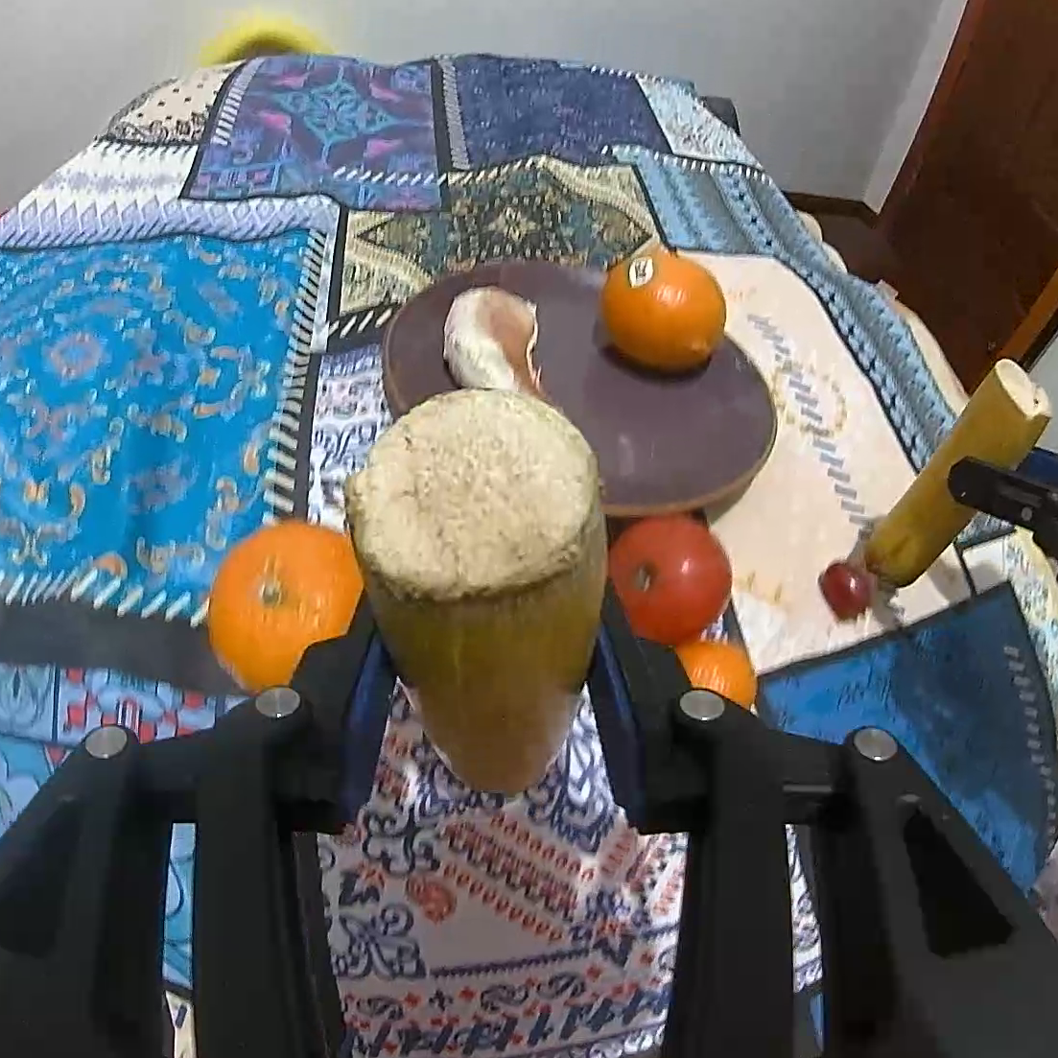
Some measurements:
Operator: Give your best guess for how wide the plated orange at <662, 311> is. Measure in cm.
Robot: 6.6 cm.
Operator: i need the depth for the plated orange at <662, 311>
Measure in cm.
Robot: 27.6 cm.
